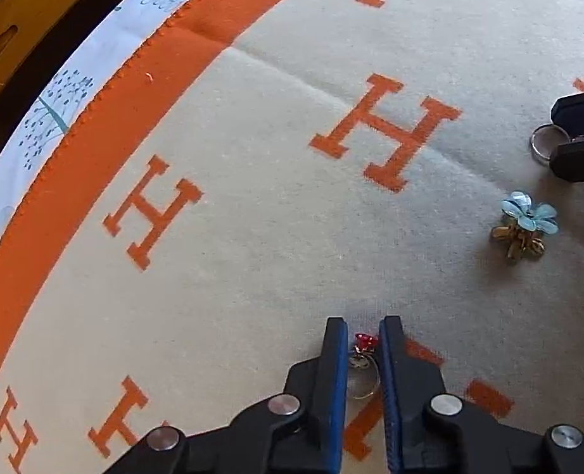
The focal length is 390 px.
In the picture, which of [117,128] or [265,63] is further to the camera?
[117,128]

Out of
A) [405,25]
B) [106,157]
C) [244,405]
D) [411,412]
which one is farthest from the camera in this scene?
[106,157]

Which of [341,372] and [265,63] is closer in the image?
[341,372]

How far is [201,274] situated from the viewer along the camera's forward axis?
159mm

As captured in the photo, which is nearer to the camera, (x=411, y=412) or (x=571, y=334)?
(x=411, y=412)

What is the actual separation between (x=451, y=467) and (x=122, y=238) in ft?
0.561

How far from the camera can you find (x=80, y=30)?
67.3 centimetres

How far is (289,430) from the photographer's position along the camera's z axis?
7.4 cm

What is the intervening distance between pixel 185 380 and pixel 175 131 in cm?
12.1

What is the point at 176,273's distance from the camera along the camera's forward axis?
164mm

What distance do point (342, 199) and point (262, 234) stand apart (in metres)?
0.035

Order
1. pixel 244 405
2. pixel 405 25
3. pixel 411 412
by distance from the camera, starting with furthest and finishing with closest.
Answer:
pixel 405 25 → pixel 244 405 → pixel 411 412

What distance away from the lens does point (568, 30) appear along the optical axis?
0.136 m

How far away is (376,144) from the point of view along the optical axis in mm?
151

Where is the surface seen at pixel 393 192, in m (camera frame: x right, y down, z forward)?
(0.038, -0.017, 0.142)

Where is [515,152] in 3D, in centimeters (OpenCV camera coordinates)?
(8.5, -3.3, 13.0)

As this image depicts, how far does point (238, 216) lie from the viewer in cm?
16.2

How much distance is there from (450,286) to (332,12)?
0.155m

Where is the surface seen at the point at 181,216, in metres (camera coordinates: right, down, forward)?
(-0.050, -0.009, 0.172)

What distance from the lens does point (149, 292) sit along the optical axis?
6.53 inches

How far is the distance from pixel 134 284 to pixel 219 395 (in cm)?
6.6

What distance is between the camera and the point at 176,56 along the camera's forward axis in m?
0.215
